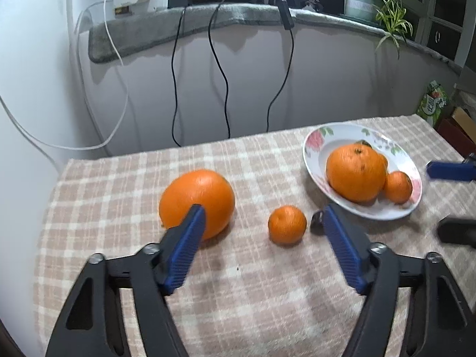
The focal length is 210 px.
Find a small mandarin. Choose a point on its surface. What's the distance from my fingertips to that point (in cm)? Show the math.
Where the fingertips would meet: pixel (265, 206), depth ~ 13.1 cm
Small mandarin: pixel (287, 224), depth ~ 18.0 cm
Ahead = object depth - fingertip depth = 18.0 - 13.1 = 4.9 cm
Right of the fingertips ~ 2.0 cm
Down from the fingertips ~ 3.1 cm
Total distance = sqrt(ahead**2 + right**2 + down**2) = sqrt(4.9**2 + 2.0**2 + 3.1**2) = 6.1 cm
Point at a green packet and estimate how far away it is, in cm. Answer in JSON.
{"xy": [433, 102], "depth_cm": 67.0}
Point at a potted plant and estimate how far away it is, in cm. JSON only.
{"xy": [362, 1], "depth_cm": 44.9}
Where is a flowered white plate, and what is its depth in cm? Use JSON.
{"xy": [315, 161], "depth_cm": 25.8}
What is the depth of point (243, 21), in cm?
34.8
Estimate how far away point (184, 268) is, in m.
0.075
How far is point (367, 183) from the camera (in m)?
0.198
